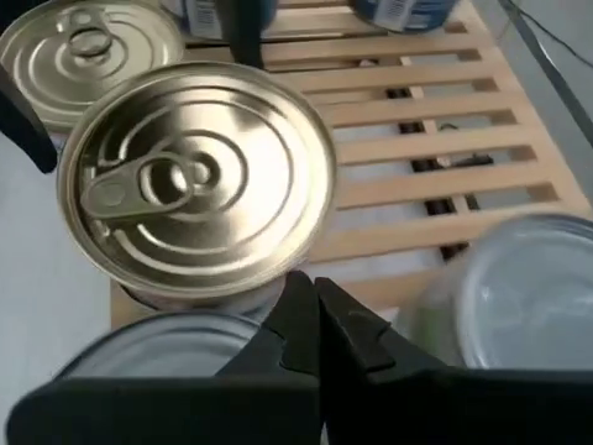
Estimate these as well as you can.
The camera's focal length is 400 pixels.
Okay, pixel (x=108, y=219) versus pixel (x=471, y=278): which one's closer to the camera?
(A) pixel (x=108, y=219)
(B) pixel (x=471, y=278)

A

What is the distance between the camera and pixel (x=208, y=151)?
(A) 231 millimeters
(B) 62 millimeters
(C) 120 millimeters

C

What's the camera depth reading for pixel (x=386, y=137)?
(A) 107 millimeters
(B) 234 millimeters

B

How much depth separates pixel (x=17, y=57) from pixel (x=5, y=375)?
(A) 549 millimeters
(B) 205 millimeters
(C) 335 millimeters
(D) 125 millimeters

D

Could you tell me how far apart pixel (x=5, y=375) and pixel (x=9, y=198) really are?
(A) 166 millimeters
(B) 96 millimeters

A

